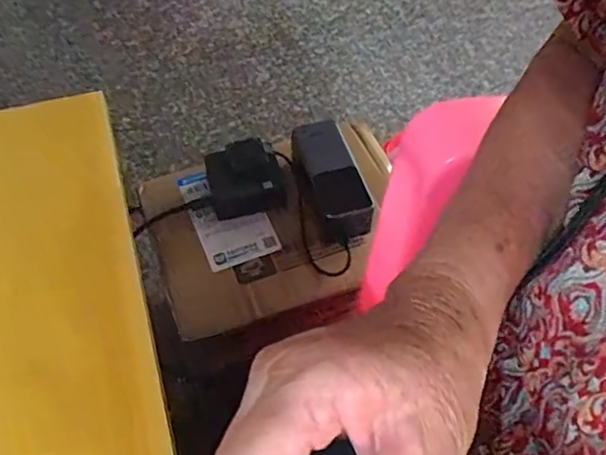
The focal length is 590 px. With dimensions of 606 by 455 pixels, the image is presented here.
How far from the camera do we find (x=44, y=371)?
1.028 feet

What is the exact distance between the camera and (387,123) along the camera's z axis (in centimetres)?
107.7

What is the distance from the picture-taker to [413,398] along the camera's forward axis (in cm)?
18.2

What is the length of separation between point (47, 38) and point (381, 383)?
128.2cm

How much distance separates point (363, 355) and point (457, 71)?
106.5 cm

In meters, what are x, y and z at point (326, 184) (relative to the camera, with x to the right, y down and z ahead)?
(0.025, -0.045, 0.615)

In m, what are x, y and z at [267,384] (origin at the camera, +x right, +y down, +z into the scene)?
(-0.011, 0.049, 0.184)

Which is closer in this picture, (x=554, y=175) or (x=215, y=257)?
(x=554, y=175)

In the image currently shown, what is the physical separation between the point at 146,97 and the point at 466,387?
1.027 m

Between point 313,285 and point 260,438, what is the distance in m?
0.429

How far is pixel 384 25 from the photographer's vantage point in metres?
1.217

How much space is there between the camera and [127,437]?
294mm

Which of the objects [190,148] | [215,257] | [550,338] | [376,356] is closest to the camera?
[376,356]

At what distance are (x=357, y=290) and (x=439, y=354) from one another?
1.360ft

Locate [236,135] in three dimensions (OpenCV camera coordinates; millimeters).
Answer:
(-122, -169, 1082)

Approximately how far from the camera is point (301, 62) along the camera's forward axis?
1.169 m

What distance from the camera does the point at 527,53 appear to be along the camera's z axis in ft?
3.852

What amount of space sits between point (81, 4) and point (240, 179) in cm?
88.9

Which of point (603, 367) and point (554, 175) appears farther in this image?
point (554, 175)

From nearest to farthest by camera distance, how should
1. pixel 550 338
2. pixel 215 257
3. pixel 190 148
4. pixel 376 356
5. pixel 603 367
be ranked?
pixel 376 356 → pixel 603 367 → pixel 550 338 → pixel 215 257 → pixel 190 148

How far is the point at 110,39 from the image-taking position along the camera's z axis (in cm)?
122.9

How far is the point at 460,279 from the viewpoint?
0.228 metres

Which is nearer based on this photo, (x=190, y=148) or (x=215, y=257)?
(x=215, y=257)
